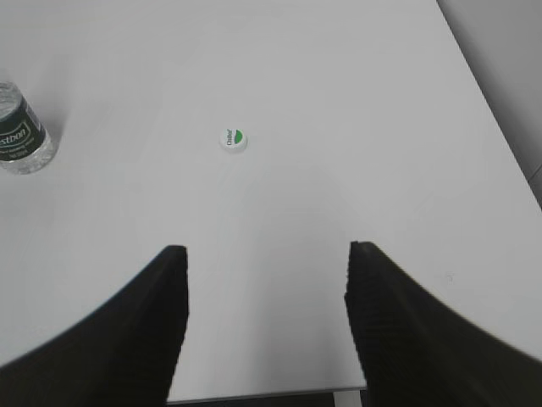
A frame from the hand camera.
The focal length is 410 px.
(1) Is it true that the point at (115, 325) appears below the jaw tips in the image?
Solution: Yes
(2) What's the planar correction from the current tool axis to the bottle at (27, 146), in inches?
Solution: Left 9.5in and down 2.6in
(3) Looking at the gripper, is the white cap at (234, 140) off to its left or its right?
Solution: Left
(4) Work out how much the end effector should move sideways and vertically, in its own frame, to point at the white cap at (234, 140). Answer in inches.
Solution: Left 1.3in and down 2.8in
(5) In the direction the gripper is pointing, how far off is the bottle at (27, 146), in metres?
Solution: ~0.315m
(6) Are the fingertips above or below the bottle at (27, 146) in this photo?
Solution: Below
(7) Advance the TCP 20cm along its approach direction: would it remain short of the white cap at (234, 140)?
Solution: Yes
